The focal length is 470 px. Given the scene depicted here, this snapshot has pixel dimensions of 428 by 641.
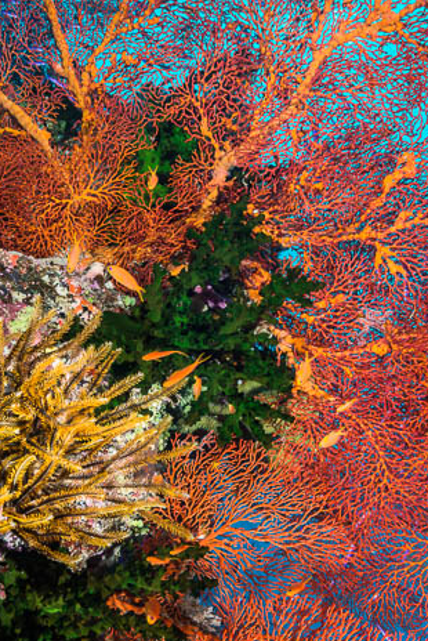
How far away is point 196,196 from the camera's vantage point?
3.88 metres

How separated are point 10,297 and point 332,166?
2581mm

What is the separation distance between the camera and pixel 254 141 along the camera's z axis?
3.70 m

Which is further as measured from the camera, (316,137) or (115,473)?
(316,137)

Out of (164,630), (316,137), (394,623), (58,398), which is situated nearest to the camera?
(58,398)

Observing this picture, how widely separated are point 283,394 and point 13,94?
323 cm

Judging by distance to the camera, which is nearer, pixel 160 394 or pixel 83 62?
pixel 160 394

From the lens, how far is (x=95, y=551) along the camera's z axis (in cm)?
241

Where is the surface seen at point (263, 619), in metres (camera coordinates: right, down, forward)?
(0.32, 2.02, 3.17)

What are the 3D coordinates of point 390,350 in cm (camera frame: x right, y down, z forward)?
(125, 22, 352)

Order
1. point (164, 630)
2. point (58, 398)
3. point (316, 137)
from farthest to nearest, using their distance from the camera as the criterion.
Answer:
point (316, 137) → point (164, 630) → point (58, 398)

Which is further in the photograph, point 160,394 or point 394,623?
point 394,623

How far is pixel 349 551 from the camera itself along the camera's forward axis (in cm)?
412

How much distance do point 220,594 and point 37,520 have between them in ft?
5.93

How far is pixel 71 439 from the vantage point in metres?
2.10

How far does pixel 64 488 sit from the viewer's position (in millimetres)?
2193

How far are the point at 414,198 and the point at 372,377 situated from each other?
1333 mm

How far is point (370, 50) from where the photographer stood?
342cm

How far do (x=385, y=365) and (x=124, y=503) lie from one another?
222 cm

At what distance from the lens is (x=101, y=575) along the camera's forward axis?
111 inches

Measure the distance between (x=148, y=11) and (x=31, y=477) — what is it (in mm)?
3330

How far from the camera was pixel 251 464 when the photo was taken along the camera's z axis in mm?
3379

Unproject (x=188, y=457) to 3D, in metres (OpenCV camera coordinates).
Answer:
(-0.21, 1.06, 3.60)
